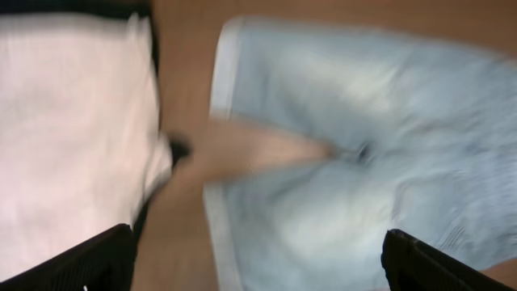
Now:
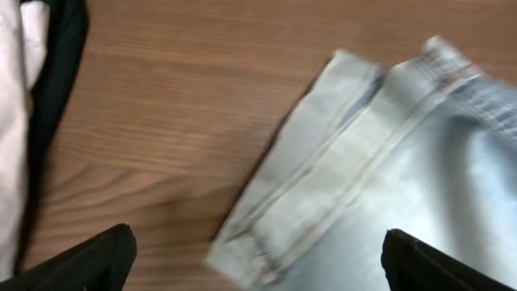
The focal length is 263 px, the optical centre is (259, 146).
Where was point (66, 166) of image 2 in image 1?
[165, 91]
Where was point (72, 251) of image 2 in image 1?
on the gripper
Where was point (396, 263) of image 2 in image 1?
on the gripper
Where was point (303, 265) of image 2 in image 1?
[273, 113]
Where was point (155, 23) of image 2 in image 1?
[189, 21]
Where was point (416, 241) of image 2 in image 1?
on the gripper
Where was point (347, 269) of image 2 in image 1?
[292, 111]
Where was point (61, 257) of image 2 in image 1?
on the gripper
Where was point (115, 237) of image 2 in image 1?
on the gripper
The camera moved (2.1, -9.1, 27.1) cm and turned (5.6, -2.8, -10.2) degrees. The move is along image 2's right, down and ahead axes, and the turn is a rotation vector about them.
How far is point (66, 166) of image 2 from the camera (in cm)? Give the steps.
In image 1: (165, 91)
Lens distortion: small
With the camera's turn undone = (165, 91) rotated by (-5.6, 2.8, 10.2) degrees = (189, 104)
Disparity in x = 189 − 66 = 123 px
Pixels from centre = 189 − 259 = -70 px
Depth = (focal length × move right − pixels from centre × move ahead) ÷ disparity = (263 × 2.1 − (-70) × 27.1) ÷ 123 = (552.3 − (-1897)) ÷ 123 = 2449.3 ÷ 123 = 19.9 cm
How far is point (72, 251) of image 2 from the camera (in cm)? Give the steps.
In image 1: it moves with the camera, so can't triangulate
Estimated depth ≈ 7.0 cm
